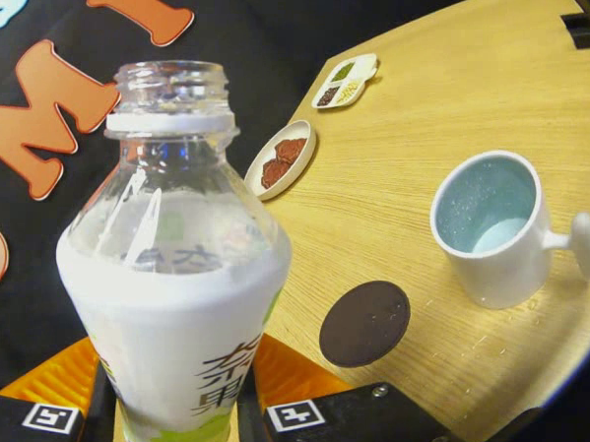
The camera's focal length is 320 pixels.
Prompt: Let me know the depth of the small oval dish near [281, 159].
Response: 64.8 cm

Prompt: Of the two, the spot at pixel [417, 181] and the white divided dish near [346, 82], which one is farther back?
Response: the white divided dish near [346, 82]

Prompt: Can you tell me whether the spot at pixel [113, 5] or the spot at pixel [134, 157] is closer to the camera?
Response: the spot at pixel [134, 157]

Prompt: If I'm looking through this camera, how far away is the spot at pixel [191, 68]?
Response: 7.1 cm

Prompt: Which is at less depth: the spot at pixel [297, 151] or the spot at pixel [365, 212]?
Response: the spot at pixel [365, 212]

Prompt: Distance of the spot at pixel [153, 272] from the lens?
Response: 6.6 cm

